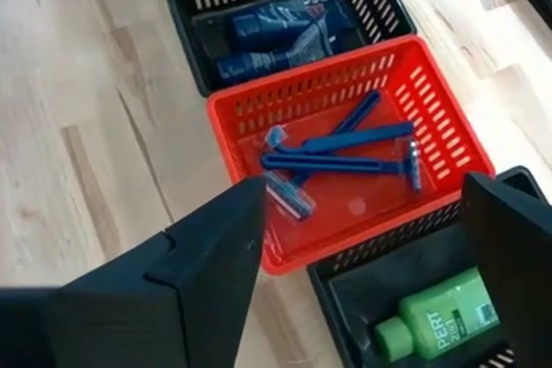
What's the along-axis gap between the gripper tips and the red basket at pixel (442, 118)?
Roughly 0.186 metres.
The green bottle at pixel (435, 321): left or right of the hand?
Right.
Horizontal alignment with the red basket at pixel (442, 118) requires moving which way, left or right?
Right.
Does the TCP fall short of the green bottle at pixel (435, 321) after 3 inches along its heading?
Yes.
